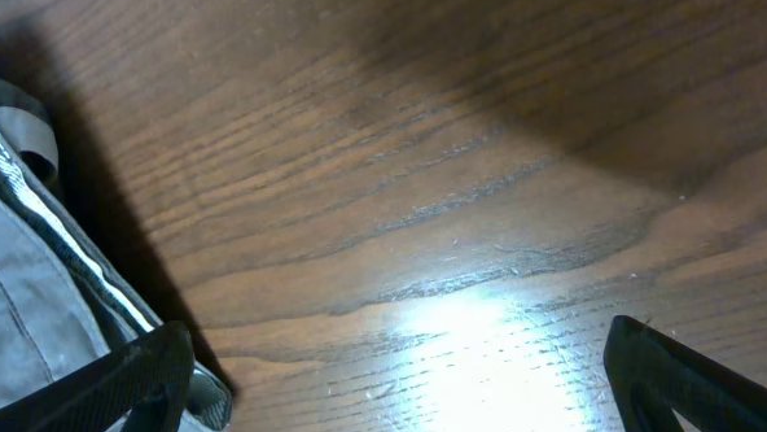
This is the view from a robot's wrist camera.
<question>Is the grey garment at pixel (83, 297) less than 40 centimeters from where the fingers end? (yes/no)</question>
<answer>Yes.</answer>
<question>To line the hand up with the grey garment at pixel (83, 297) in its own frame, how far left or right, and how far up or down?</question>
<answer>Left 15.6 centimeters and down 5.9 centimeters.</answer>
